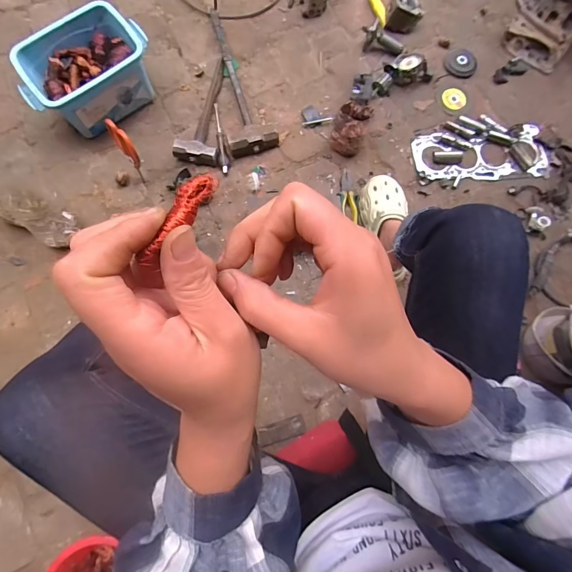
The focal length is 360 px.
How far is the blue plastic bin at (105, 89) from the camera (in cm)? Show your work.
Opposite edges: (29, 106), (147, 36)
Real size across the view ≈ 32.0 cm
Size in the image = √((147 - 29)² + (106 - 36)²) = 137 px
Distance = focal length · real size / size in the image = 360 · 32.0 / 137 = 84.1 cm
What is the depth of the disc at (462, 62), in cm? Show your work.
Opposite edges: (443, 63), (477, 63)
Real size across the view ≈ 8.6 cm
Size in the image = 477 - 443 = 34 px
Distance = focal length · real size / size in the image = 360 · 8.6 / 34 = 91.1 cm
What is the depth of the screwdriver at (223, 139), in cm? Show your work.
Opposite edges: (217, 104), (223, 175)
Real size across the view ≈ 17.8 cm
Size in the image = √((223 - 217)² + (175 - 104)²) = 71 px
Distance = focal length · real size / size in the image = 360 · 17.8 / 71 = 90.3 cm
